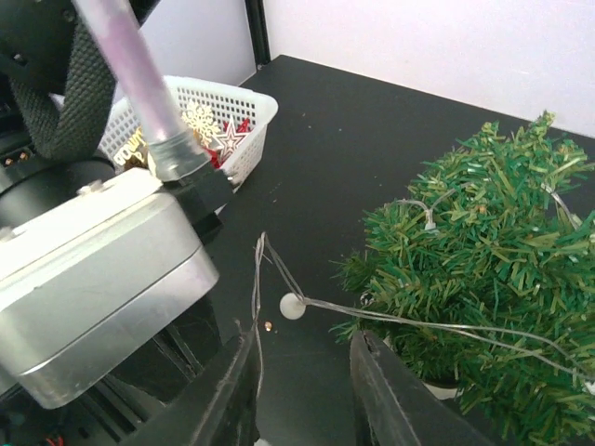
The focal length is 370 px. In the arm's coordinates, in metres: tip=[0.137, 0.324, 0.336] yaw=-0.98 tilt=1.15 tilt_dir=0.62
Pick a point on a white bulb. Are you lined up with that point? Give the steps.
White bulb: at (292, 307)
Spot straight below the gripper: below the image
Offset right in the image ≈ -0.034 m
Offset up in the image ≈ 0.178 m
Image right, in the arm's axes = (cos(yaw), sin(yaw)) = (cos(-0.98), sin(-0.98)) = (0.557, -0.830)
Image up, in the arm's axes = (-sin(yaw), cos(yaw)) = (0.830, 0.557)
Move = offset right × image right + offset up × image up = -0.034 × (0.557, -0.830) + 0.178 × (0.830, 0.557) = (0.129, 0.127) m
New position = tip + move = (0.137, 0.324) + (0.129, 0.127) = (0.266, 0.451) m
Distance to move = √(0.129² + 0.127²) = 0.181 m
Lined up (within 0.02 m)? 0.181 ≥ 0.02, so no
